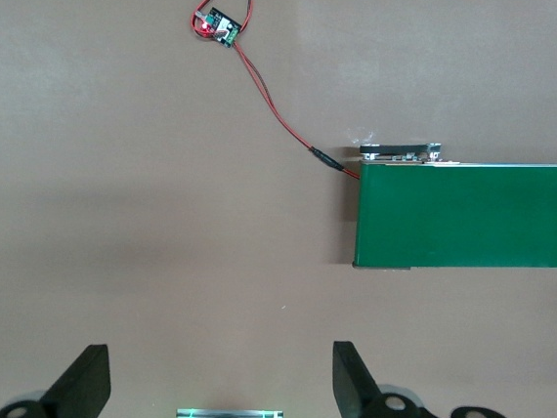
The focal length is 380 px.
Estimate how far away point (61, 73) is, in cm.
55.9
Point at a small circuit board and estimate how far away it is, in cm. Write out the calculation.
Pixel: (228, 28)
Endpoints: (205, 17), (236, 38)
Size in the image = sqrt((236 - 205)^2 + (38 - 17)^2) = 37 px
True size: about 5.1 cm
Depth = focal length * true size / size in the image = 380 * 5.1 / 37 = 52.4 cm
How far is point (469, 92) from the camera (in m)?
0.557
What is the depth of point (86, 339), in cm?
66.2
